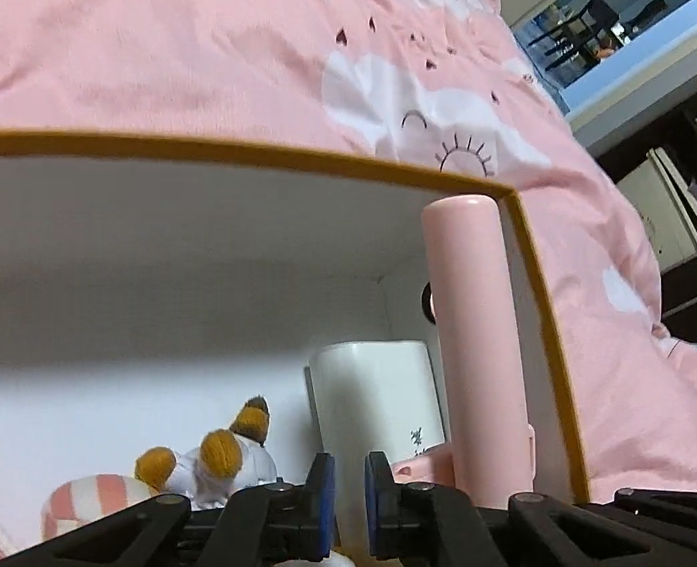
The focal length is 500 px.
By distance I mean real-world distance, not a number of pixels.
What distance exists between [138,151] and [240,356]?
121 millimetres

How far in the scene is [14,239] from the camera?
0.16 meters

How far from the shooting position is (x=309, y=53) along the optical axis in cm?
31.1

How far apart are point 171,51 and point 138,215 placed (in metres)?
0.13

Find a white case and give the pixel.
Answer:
[376, 395]

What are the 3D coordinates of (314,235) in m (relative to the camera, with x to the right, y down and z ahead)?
(-0.016, -0.022, 0.227)

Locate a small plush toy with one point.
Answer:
[219,459]

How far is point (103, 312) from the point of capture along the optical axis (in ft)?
0.69

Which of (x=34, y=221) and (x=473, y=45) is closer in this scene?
(x=34, y=221)

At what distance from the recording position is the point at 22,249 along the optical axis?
17.1cm

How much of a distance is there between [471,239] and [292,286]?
127 mm

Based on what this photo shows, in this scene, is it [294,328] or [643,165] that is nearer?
[294,328]

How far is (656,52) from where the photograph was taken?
127.5 centimetres

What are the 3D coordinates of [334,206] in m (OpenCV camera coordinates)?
(-0.006, -0.032, 0.205)

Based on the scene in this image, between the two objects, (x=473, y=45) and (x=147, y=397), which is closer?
(x=147, y=397)

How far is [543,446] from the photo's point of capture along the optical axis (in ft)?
0.65

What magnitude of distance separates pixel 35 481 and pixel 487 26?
77.2 cm

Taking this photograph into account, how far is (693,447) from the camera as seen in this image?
9.63 inches

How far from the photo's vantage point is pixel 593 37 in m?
2.14
